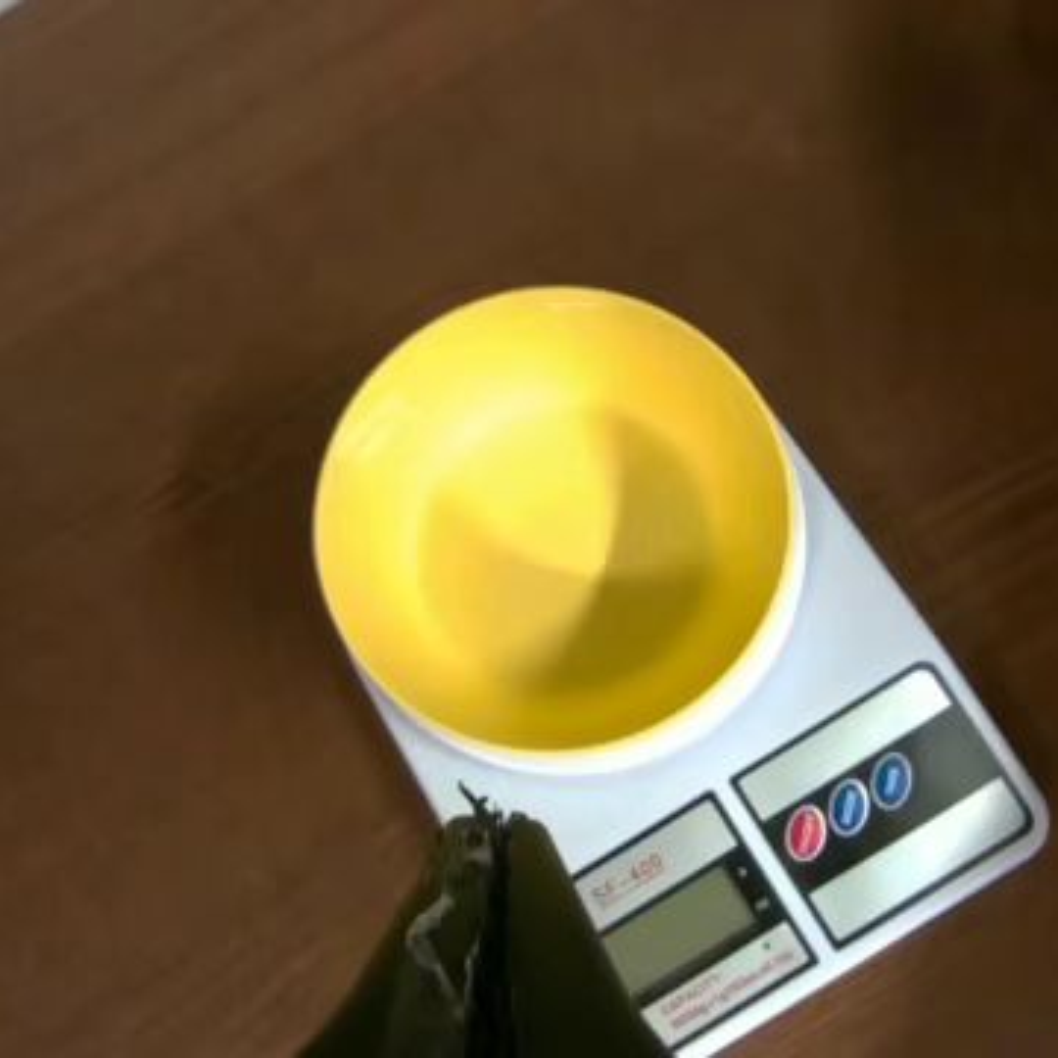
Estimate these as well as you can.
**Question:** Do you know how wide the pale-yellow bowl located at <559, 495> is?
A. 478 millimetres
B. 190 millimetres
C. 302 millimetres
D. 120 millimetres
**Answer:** D.

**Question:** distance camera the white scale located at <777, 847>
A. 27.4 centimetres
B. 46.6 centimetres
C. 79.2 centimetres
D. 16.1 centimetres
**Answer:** A.

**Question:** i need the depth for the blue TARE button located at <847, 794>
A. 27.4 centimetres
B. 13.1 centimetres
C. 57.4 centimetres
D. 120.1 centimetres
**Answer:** A.

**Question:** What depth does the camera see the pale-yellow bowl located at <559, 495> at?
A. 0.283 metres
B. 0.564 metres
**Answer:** A.

